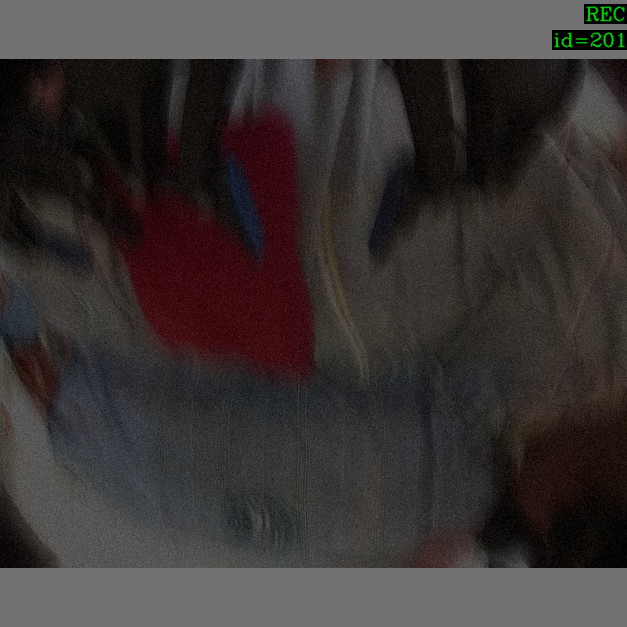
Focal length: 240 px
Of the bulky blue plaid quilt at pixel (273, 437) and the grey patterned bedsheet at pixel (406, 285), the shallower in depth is the grey patterned bedsheet.
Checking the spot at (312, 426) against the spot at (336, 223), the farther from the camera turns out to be the spot at (312, 426).
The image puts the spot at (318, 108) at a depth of 13.1 cm.
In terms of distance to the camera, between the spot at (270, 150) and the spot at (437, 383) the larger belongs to the spot at (437, 383).
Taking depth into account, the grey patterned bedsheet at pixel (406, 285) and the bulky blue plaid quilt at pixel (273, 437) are 35.6 cm apart.
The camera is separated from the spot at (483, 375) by 33.2 cm.
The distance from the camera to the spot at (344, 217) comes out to 20.6 cm.
